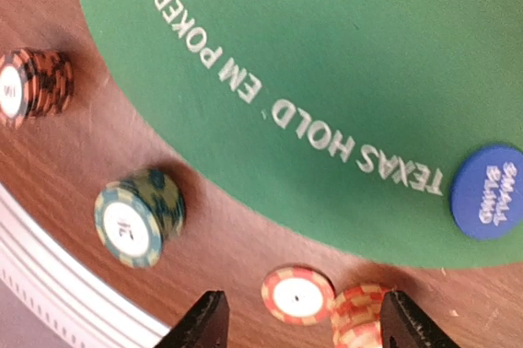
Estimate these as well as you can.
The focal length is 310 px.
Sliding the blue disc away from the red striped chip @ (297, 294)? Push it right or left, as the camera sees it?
right

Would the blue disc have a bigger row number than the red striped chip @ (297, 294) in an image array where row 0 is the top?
no

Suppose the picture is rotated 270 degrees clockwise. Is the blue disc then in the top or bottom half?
top

